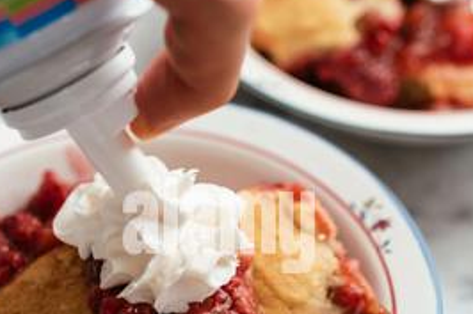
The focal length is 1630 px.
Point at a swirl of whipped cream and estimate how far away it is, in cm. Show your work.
Location: (157, 236)
Endpoints: (56, 219), (249, 249)
Apparent span = sqrt((249 - 56)^2 + (249 - 219)^2) = 195 px
Actual span: about 6.0 cm
Depth = focal length * actual span / apparent span = 1630 * 6.0 / 195 = 50.2 cm
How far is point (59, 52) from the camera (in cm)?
42.1
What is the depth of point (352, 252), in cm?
54.6
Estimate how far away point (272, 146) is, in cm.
57.2
